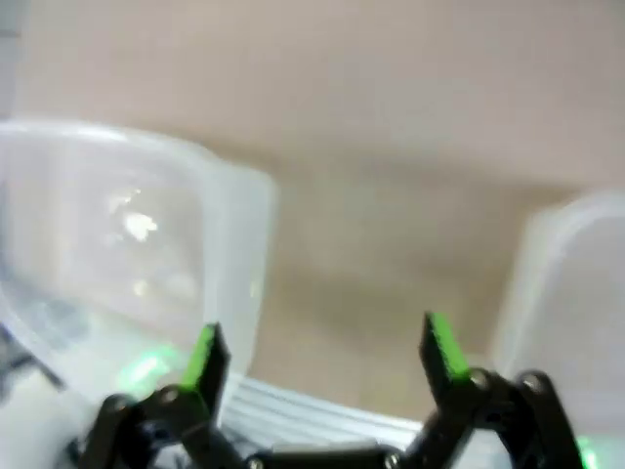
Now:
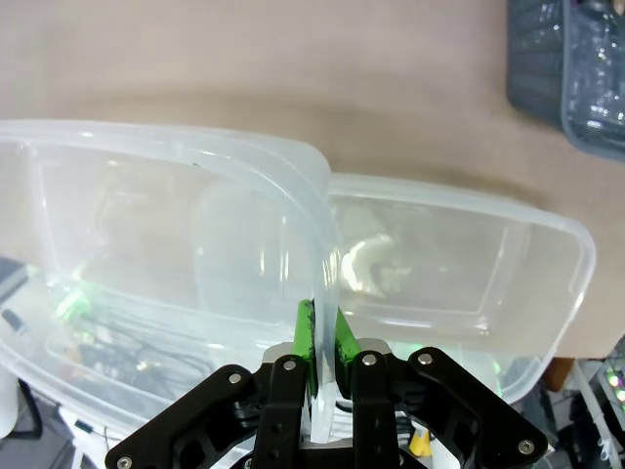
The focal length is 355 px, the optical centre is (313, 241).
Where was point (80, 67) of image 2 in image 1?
[240, 24]
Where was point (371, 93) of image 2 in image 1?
out of view
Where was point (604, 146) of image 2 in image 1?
out of view
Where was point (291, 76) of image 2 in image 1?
[583, 76]
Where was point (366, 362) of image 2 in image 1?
on the gripper
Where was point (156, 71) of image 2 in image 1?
[382, 37]
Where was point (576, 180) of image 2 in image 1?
out of view
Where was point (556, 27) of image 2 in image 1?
out of view
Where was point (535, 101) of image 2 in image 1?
out of view
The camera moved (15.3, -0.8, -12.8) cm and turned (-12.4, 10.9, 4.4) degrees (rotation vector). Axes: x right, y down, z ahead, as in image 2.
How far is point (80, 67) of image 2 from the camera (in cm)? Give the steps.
Same point in image 1: (240, 24)
Lens distortion: too large to triangulate
Depth by eye ≈ 30.4 cm
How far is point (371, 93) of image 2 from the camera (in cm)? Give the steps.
Same point in image 1: out of view, so can't triangulate
Depth by eye ≈ 28.9 cm
